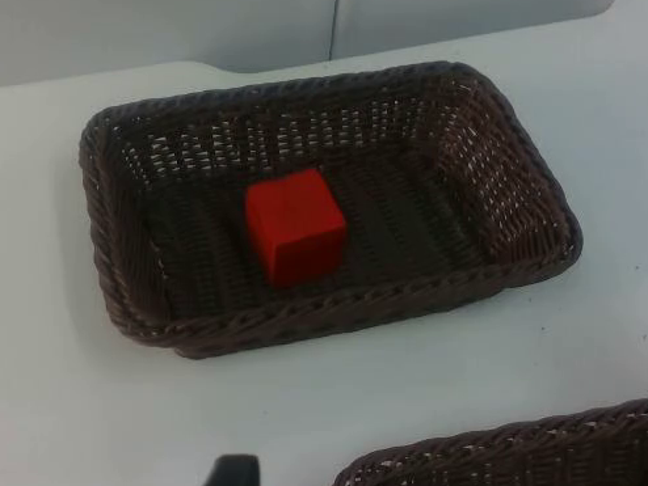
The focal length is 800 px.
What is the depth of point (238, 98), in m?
0.55
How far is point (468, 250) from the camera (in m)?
0.56
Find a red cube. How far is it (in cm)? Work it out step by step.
Location: (295, 220)
Opposite edges: (283, 178), (312, 279)
Span in pixels = √((312 − 283)² + (279 − 178)²) = 105 px
Real span ≈ 6.8 cm
Distance from the camera = focal length × real span / span in pixels = 800 × 6.8 / 105 = 51.8 cm
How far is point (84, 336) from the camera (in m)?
0.52
